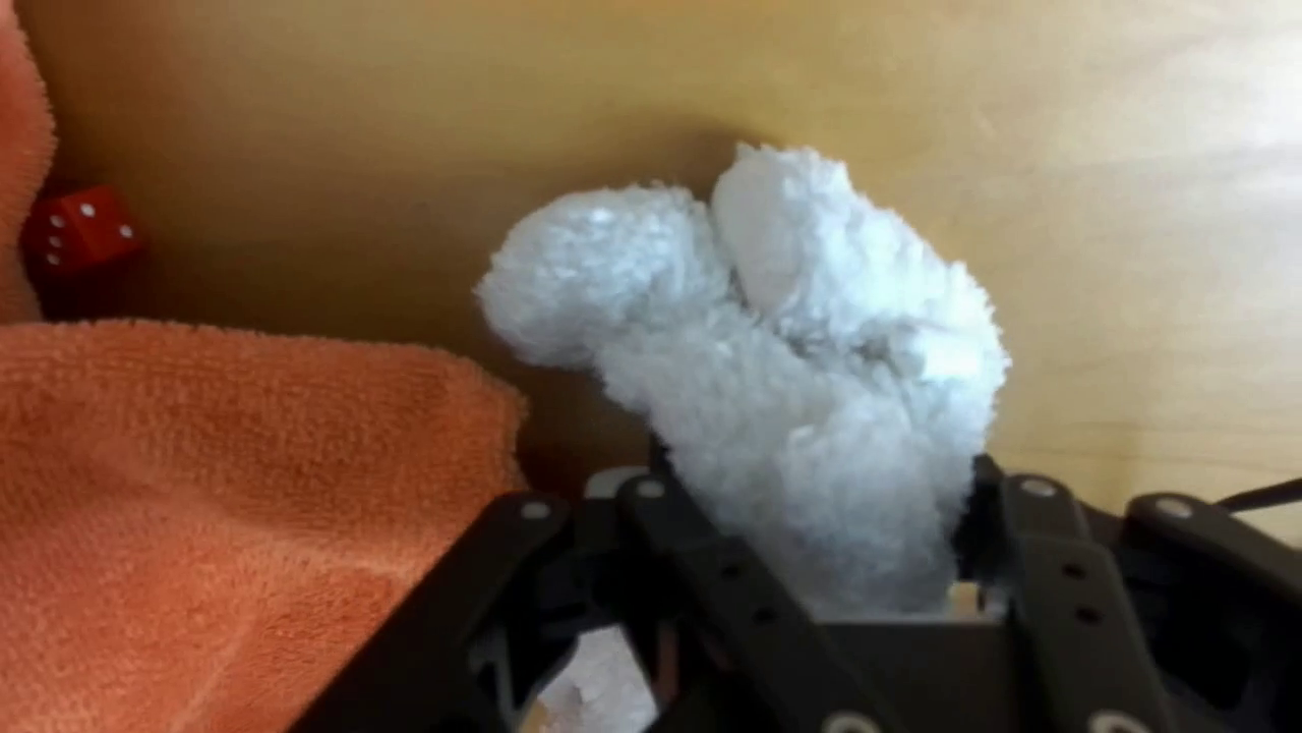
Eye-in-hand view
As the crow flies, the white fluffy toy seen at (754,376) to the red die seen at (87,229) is 15.3 cm.
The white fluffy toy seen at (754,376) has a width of 6.3 cm.
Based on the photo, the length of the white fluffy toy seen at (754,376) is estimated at 8.9 cm.
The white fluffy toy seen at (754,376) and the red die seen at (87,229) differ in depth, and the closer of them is the white fluffy toy.
